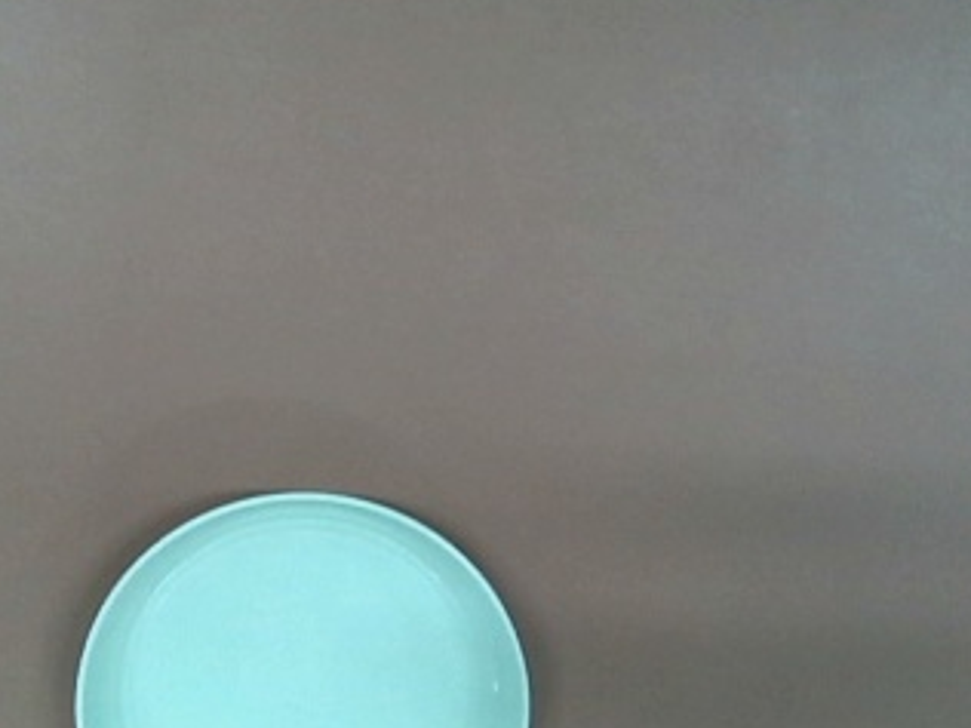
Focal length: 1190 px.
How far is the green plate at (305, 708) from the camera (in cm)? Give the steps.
Actual span ≈ 19.9 cm
Edges: (75, 708), (530, 708)
Apparent span = 530 − 75 = 455 px
Depth = focal length × actual span / apparent span = 1190 × 19.9 / 455 = 52.0 cm
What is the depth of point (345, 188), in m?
0.510
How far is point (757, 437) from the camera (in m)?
0.528
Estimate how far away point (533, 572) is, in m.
0.536
